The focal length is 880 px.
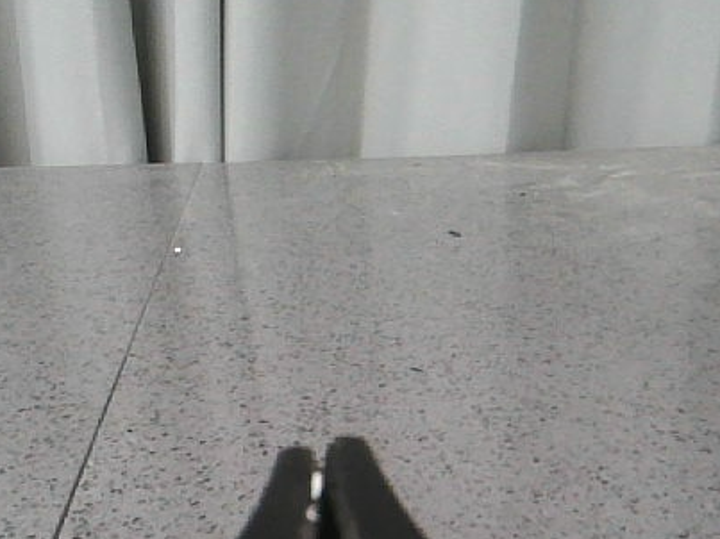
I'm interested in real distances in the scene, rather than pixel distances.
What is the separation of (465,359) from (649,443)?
8.5 cm

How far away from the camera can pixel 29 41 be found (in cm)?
66.1

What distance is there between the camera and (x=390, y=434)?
31.7 centimetres

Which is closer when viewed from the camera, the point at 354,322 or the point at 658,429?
the point at 658,429

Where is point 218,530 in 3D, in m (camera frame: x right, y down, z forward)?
(-0.043, 0.080, 0.267)

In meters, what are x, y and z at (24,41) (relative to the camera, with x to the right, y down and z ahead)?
(-0.256, -0.174, 0.662)

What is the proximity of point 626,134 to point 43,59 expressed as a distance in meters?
0.46

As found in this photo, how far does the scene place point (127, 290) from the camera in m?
0.45

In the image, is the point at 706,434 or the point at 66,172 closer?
the point at 706,434

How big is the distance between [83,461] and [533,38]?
50.4 cm

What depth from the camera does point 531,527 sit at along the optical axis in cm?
26.9

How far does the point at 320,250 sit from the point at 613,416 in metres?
0.21

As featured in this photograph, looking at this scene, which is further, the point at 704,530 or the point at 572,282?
the point at 572,282

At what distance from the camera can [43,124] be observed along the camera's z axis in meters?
0.69

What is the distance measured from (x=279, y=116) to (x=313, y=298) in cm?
29.6

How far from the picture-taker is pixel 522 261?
0.48 meters

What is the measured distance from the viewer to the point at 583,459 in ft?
0.99

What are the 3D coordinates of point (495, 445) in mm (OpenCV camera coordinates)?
(47, 62, 311)

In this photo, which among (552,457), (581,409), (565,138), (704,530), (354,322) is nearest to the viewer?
(704,530)

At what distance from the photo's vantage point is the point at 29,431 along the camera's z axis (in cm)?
31.9

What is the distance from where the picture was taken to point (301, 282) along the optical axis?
0.45 m

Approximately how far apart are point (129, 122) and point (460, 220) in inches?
11.34

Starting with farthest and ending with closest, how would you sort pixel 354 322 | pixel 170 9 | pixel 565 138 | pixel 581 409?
1. pixel 565 138
2. pixel 170 9
3. pixel 354 322
4. pixel 581 409
